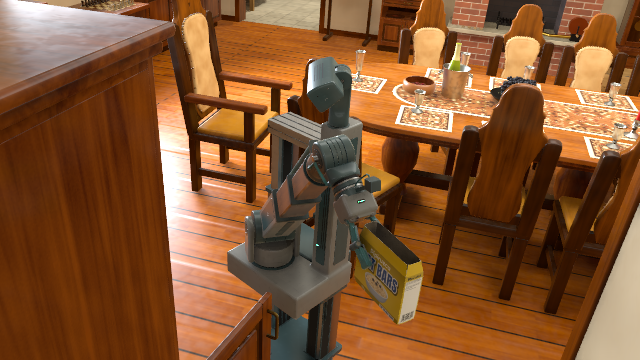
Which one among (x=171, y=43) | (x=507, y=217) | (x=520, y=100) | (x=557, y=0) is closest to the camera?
(x=520, y=100)

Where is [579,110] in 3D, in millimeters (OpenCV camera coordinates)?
(1564, -419, 3256)

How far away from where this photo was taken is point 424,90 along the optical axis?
326.2 centimetres

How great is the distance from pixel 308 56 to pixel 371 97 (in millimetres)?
3525

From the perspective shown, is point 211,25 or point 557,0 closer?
point 211,25

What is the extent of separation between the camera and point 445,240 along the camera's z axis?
2.82 meters

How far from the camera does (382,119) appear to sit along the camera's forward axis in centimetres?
294.6

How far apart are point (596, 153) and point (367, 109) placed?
1204 mm

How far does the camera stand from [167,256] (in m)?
1.07

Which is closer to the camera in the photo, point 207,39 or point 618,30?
point 207,39

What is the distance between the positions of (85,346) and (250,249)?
969mm

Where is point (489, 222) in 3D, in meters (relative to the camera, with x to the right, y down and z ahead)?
(0.858, 0.215, 2.736)

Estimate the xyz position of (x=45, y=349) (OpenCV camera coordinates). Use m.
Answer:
(-0.384, 0.237, 0.757)

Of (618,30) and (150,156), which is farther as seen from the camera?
(618,30)

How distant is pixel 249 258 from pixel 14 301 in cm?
116.1

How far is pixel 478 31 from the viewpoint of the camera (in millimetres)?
6373

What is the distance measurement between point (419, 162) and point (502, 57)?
10.010 feet

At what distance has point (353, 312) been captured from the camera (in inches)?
107.72

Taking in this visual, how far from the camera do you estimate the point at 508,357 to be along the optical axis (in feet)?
8.33

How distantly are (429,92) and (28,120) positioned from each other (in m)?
2.86

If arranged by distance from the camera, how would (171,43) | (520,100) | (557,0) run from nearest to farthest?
(520,100)
(171,43)
(557,0)

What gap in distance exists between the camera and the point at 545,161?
240.7 centimetres

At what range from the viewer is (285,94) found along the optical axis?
5.39 metres
